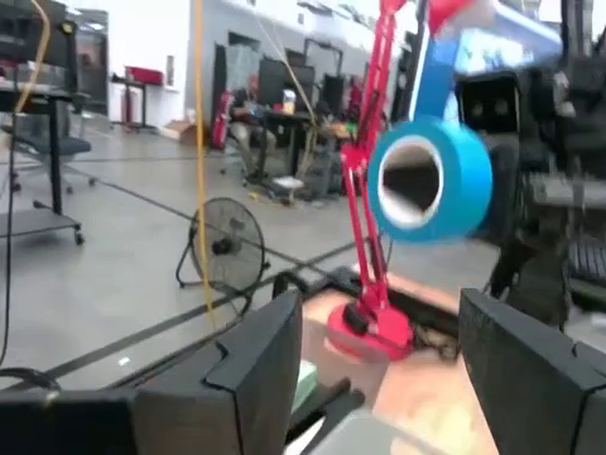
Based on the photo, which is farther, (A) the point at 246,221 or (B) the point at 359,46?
(B) the point at 359,46

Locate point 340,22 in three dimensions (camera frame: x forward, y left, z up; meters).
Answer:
(5.367, -0.500, 2.705)

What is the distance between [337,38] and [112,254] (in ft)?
13.293

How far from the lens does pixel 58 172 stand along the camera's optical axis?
10.719ft

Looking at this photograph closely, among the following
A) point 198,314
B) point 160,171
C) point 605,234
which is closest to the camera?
point 605,234

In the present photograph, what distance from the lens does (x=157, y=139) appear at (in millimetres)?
6556

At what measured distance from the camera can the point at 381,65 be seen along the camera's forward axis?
1.900 ft

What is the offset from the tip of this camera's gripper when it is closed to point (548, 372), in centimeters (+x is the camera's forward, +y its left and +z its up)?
(-4.5, -2.0, -0.4)

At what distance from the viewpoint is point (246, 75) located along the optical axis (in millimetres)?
4851

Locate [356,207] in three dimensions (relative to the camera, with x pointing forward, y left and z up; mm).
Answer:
(634, -85, 31)

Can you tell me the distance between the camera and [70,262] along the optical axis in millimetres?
2706

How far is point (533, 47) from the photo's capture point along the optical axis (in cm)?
112.9

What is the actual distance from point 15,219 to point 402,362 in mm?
3219

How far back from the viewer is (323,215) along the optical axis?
4.368 m

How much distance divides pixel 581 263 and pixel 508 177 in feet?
2.698

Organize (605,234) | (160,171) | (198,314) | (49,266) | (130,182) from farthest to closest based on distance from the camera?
1. (160,171)
2. (130,182)
3. (49,266)
4. (198,314)
5. (605,234)

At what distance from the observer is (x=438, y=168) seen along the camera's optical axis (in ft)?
0.654

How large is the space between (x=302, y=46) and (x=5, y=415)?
5.767 metres

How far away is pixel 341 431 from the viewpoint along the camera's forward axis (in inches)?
14.45

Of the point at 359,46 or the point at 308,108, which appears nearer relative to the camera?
the point at 308,108

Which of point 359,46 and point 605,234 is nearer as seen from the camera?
point 605,234

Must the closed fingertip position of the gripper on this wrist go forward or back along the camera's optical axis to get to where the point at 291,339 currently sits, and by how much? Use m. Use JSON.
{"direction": "back", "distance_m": 0.018}

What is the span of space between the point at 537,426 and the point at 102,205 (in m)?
4.160

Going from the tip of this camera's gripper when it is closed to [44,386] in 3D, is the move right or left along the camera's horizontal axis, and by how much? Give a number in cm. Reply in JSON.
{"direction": "left", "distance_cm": 83.0}

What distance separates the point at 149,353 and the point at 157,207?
7.398 ft

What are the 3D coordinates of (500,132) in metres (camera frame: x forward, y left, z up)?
(0.264, -0.133, 0.064)

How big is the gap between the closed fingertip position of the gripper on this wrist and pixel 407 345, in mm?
545
